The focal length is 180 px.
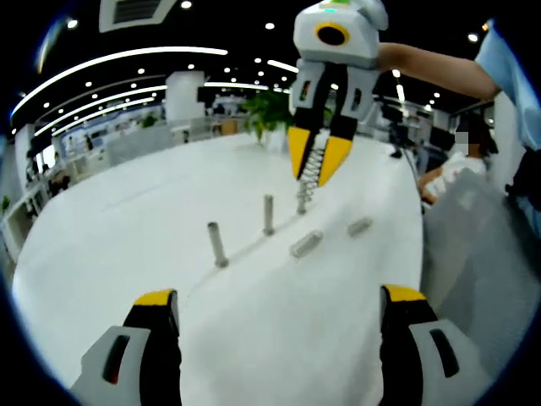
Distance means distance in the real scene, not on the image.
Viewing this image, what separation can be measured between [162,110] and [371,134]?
6.068 m

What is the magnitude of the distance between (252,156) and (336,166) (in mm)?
523

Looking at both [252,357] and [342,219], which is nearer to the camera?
[252,357]

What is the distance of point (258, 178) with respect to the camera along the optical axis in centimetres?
44.0

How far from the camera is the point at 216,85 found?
4.500 metres

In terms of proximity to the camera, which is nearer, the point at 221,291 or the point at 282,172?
the point at 221,291

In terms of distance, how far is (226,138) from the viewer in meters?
1.068

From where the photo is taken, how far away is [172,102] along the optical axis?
3.600 meters

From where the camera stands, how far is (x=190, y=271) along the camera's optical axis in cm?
18.5

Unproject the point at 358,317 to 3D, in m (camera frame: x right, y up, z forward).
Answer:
(0.082, -0.108, 0.138)

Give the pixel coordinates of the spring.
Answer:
(312,172)

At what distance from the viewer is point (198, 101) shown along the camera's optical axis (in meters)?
2.908

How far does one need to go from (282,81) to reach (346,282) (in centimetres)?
597.9

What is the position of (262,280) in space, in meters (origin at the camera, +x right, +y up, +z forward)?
(-0.014, -0.079, 0.183)

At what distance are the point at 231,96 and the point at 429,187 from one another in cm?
586.4

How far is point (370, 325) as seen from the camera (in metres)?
0.128

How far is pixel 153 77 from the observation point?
3.275 meters

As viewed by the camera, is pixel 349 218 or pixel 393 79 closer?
pixel 349 218
